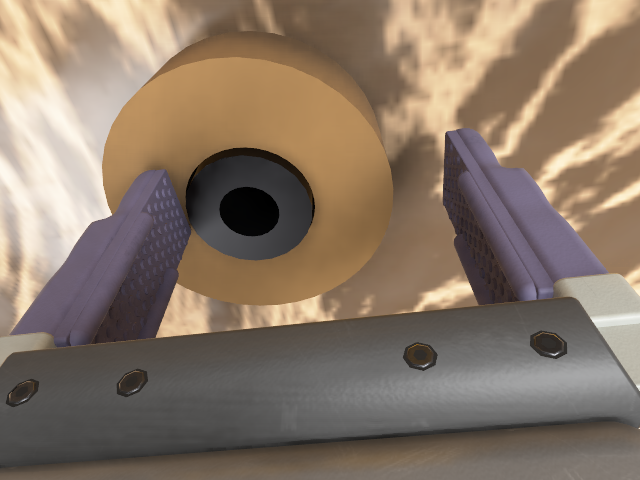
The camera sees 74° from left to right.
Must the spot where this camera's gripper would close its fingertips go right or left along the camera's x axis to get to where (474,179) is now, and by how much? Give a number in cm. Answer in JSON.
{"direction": "right", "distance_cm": 4.6}

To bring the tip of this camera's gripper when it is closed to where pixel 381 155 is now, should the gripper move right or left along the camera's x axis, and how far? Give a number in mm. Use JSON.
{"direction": "right", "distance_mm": 25}

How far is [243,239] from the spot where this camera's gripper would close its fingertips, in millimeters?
34

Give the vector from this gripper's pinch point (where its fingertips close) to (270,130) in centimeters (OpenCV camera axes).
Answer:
(-1.2, -1.7, -1.2)

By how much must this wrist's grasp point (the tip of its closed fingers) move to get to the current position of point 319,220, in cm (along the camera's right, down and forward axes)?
(0.4, 1.2, 1.1)

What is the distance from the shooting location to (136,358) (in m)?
0.07

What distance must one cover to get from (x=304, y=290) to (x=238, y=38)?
0.10 meters

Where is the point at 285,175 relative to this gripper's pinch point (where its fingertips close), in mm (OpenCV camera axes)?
(-8, -3, -6)

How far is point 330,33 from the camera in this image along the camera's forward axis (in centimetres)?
15.5

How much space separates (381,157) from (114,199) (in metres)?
0.10

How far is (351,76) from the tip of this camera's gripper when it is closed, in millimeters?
48

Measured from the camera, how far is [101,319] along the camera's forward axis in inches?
3.81

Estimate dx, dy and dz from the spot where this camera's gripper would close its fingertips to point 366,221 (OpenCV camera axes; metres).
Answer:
(0.022, 0.012, 0.011)

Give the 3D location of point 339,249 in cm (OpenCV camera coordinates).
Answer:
(0.8, 0.4, 17.2)

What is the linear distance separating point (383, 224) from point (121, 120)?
0.10 meters

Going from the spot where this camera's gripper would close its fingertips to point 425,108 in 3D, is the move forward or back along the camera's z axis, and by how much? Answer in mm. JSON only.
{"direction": "forward", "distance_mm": 20}

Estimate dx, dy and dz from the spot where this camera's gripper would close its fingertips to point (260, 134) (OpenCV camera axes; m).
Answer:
(-0.016, -0.015, -0.011)

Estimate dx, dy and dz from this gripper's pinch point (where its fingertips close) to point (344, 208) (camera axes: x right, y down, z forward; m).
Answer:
(0.013, 0.008, 0.007)

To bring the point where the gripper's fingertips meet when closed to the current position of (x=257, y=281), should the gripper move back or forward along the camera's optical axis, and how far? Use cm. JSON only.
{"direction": "forward", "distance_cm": 3.0}

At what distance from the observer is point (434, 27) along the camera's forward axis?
0.15 meters
